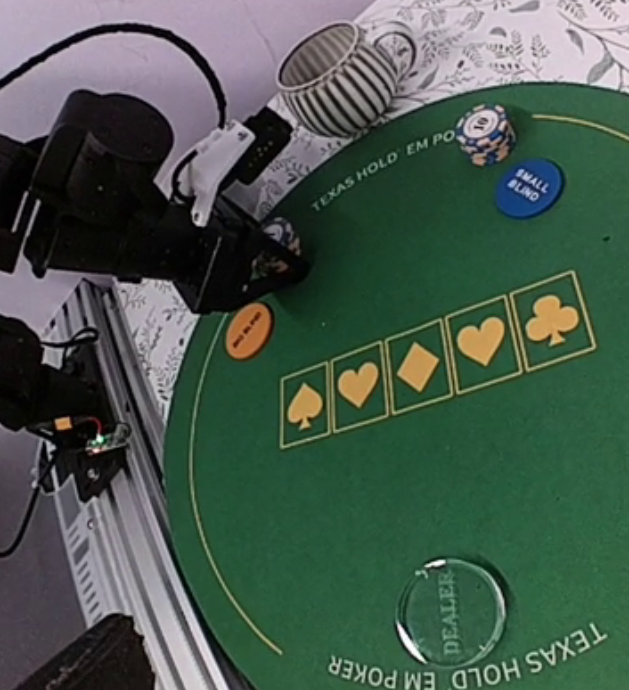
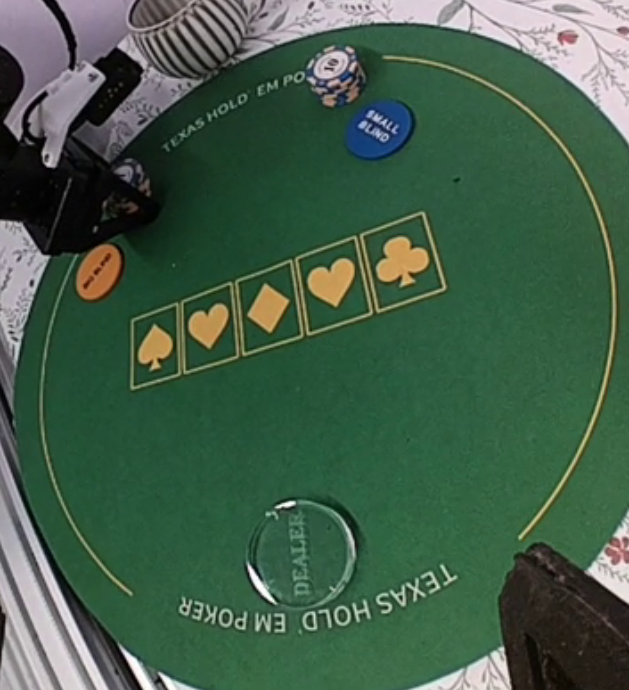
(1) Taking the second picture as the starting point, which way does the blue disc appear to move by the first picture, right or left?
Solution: right
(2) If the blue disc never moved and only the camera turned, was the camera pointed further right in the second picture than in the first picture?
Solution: yes
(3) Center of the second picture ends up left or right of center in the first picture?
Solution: right
